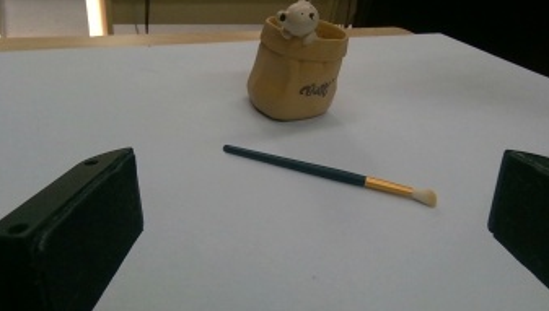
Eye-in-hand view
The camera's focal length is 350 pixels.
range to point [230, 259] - 19 cm
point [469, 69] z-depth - 55 cm
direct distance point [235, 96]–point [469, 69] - 41 cm
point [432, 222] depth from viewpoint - 25 cm
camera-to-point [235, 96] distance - 35 cm
